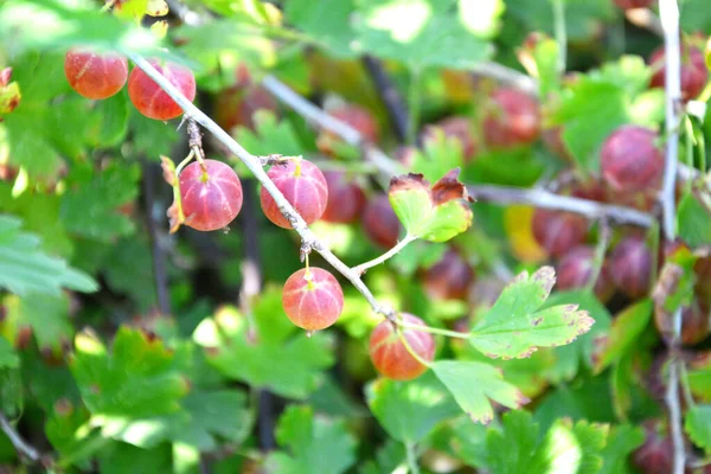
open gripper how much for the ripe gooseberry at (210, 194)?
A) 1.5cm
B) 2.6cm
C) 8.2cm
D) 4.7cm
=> A
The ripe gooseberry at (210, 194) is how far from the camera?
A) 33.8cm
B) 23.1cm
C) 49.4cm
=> B
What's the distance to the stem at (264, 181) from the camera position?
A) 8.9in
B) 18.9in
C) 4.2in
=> A
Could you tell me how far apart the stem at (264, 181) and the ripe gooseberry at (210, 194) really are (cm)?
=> 1.3cm
